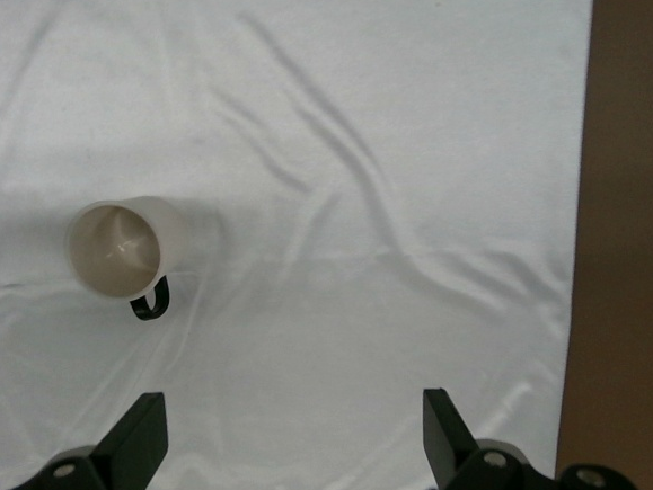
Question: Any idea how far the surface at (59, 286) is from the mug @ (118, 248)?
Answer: 0.088 m.

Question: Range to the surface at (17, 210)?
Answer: 0.474 m.

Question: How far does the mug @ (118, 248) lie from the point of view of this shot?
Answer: 0.480 m.

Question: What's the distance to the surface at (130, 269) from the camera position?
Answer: 0.477 m.

